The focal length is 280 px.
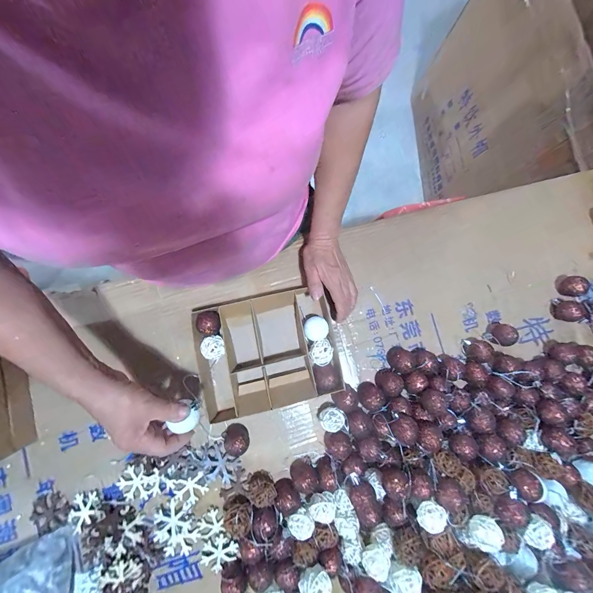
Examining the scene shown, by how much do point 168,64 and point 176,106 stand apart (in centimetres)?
1.8

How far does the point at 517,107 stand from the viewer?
77.7cm

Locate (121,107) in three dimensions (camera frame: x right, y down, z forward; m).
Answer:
(-0.095, -0.102, 0.151)

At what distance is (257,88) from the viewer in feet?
0.57

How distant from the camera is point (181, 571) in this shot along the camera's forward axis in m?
0.41

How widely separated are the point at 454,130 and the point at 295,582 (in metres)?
1.36

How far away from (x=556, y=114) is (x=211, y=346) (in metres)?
0.94

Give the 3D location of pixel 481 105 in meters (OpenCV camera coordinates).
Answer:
(0.601, -0.622, 0.911)

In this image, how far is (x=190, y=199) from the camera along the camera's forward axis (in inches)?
7.66

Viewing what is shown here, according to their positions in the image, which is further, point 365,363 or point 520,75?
point 520,75

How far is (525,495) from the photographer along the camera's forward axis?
36.6 centimetres

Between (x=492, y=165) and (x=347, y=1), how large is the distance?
989mm

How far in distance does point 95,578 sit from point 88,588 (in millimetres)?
12

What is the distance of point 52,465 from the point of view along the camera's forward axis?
421 millimetres

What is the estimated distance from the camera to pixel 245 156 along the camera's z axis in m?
0.19

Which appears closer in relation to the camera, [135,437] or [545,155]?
[135,437]

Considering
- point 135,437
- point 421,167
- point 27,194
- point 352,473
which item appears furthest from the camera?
point 421,167

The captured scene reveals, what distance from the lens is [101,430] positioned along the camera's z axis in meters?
0.44

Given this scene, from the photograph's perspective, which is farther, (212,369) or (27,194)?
(212,369)

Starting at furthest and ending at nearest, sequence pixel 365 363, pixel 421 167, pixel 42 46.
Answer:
1. pixel 421 167
2. pixel 365 363
3. pixel 42 46

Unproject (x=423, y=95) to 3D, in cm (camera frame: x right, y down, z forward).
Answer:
(54.3, -85.7, 119.4)

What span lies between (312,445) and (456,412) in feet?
0.74

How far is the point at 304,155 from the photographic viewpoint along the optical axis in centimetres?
22.0
